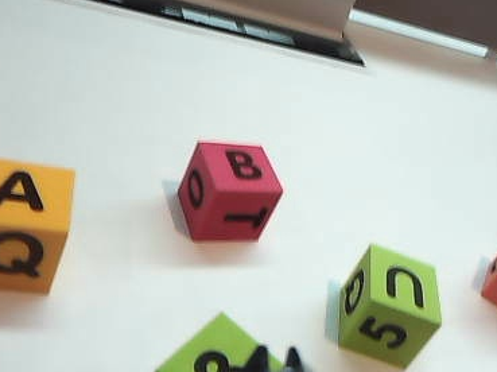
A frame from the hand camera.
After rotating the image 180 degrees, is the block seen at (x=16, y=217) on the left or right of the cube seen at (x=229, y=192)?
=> Right
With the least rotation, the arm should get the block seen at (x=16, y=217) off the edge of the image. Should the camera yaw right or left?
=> Right
